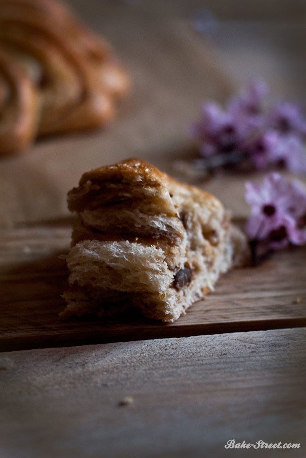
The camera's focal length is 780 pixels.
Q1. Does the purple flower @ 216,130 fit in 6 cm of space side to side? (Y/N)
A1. Y

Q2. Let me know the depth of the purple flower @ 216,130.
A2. 39.3 cm

